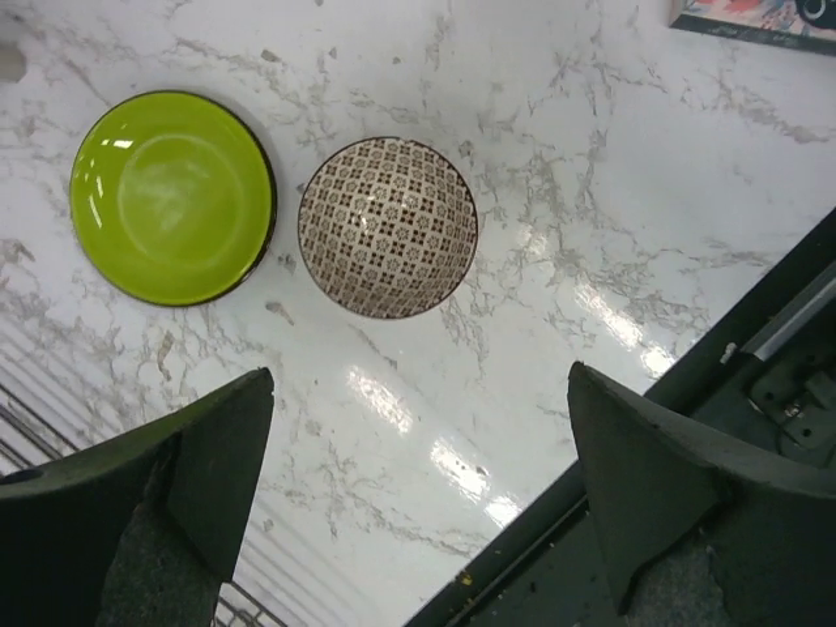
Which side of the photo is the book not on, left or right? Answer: left
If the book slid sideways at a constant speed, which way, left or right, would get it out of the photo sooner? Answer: right
